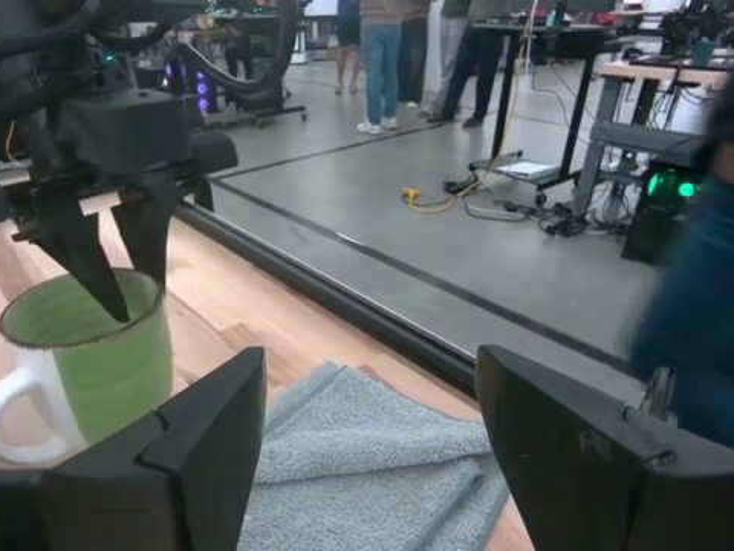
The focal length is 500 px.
Comparing how far point 217,475 and point 690,173 are from the camera, the nearer is point 217,475.
The straight-line distance between point 217,475 and point 45,285 is 0.28 m.
Point 45,285 sits 0.29 m from the camera.
Between point 626,244 and point 461,527, the nearer to the camera turns out to be point 461,527.
In the real scene, point 626,244 and point 690,173 are separated by 0.43 m, point to point.
The camera is separated from point 719,39 by 2.57 m.
